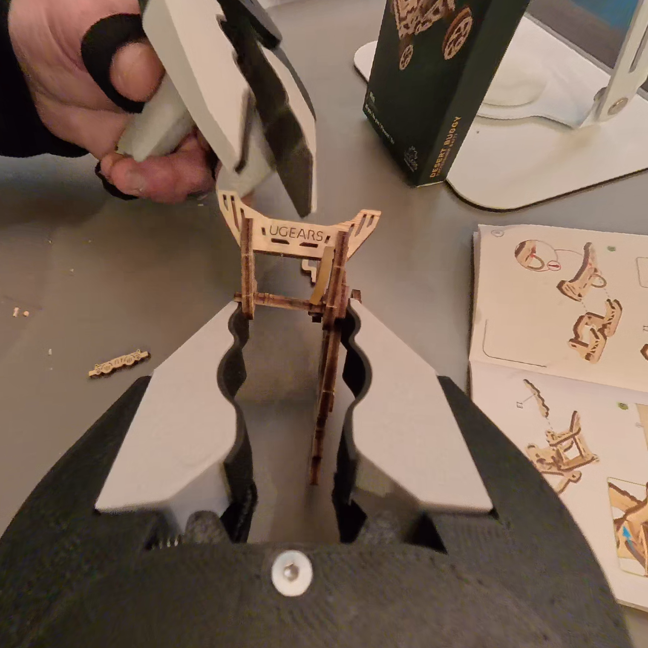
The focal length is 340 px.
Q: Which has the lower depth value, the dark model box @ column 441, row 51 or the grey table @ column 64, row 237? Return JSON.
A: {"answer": "dark model box"}
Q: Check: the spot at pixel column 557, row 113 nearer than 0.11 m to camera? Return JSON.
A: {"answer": false}
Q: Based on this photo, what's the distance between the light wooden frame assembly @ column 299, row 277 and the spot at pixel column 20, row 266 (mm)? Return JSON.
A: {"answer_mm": 187}
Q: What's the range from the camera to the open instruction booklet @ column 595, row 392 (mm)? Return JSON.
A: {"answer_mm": 171}
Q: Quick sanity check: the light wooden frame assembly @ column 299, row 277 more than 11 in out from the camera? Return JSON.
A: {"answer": false}
